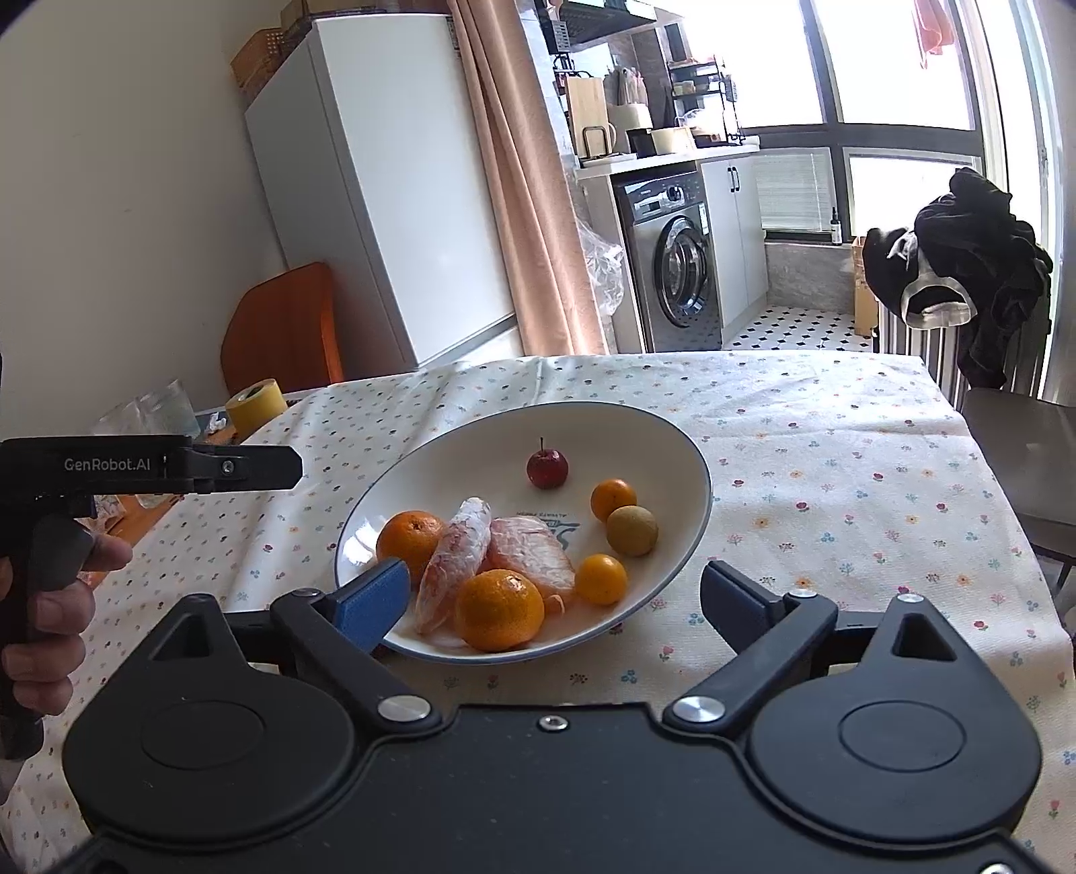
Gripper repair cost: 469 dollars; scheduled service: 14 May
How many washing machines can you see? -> I can see one washing machine.
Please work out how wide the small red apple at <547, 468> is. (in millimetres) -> about 27 mm
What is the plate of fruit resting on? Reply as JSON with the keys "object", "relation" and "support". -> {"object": "plate of fruit", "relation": "on", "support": "table covered with a patterned tablecloth"}
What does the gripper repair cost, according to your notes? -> 469 dollars
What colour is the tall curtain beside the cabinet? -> The curtain is a pinkish peach colour.
